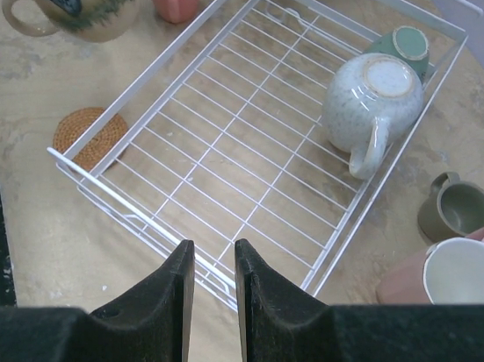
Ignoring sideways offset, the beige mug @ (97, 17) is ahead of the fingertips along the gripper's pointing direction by 26 cm.
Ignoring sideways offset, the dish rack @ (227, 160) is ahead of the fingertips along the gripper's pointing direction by 25 cm.
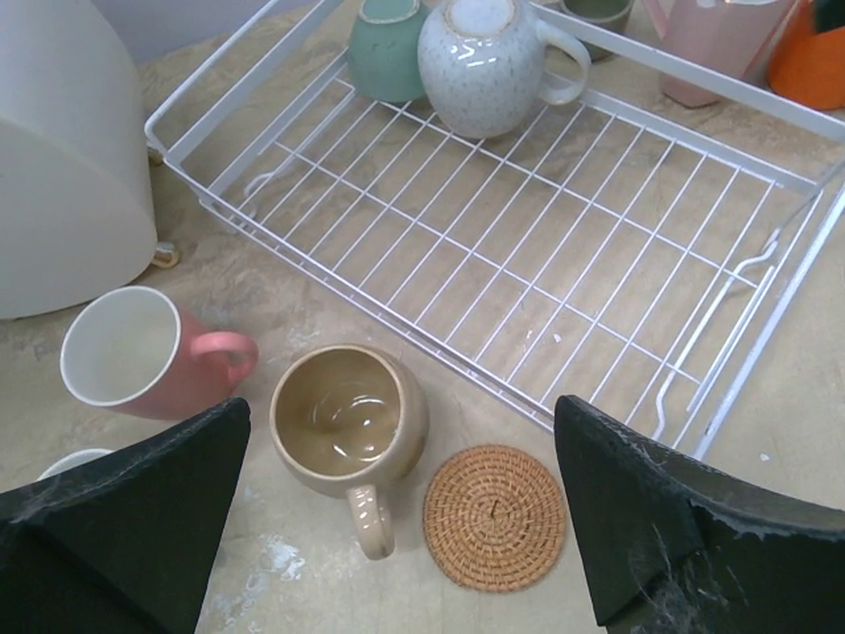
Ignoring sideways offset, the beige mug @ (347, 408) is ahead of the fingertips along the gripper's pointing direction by 13 cm.
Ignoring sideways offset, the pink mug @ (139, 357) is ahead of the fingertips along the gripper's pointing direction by 16 cm.
